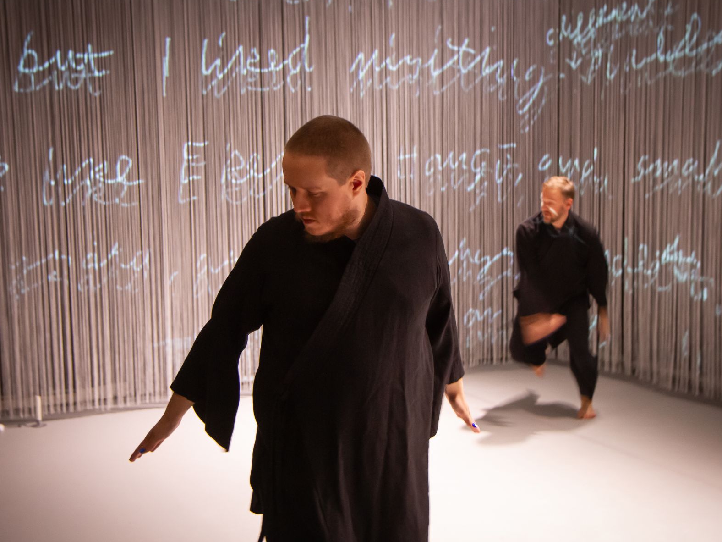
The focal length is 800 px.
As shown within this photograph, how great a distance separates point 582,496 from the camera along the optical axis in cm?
301

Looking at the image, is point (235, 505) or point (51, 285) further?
point (51, 285)

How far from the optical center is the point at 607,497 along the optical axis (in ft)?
9.86

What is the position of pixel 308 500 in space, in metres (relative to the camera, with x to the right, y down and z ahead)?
(-0.11, 0.46, 1.59)

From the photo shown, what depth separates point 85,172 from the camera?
12.6 ft

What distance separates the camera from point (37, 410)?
12.7 feet

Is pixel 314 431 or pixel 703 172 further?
pixel 703 172

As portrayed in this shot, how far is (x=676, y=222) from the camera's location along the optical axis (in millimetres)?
4254

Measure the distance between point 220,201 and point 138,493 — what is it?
164 centimetres

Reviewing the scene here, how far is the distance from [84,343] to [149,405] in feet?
1.56

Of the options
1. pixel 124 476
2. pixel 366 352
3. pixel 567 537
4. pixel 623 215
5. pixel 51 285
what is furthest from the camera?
pixel 623 215

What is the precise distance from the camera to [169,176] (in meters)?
4.03

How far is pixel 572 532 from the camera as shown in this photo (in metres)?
2.72

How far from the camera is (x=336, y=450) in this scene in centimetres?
157

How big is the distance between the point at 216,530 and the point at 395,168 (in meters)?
2.46

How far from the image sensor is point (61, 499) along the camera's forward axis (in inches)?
118

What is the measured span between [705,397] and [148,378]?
9.45 ft

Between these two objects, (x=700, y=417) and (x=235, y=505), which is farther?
(x=700, y=417)

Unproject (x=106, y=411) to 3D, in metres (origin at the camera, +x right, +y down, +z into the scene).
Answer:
(-1.30, 0.72, 4.05)

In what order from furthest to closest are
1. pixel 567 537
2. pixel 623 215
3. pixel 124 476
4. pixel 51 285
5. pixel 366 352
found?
pixel 623 215
pixel 51 285
pixel 124 476
pixel 567 537
pixel 366 352

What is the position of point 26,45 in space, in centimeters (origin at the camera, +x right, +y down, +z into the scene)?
(-155, -105, 368)

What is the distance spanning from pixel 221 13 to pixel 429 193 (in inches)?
61.0

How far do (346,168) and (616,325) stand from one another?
11.6ft
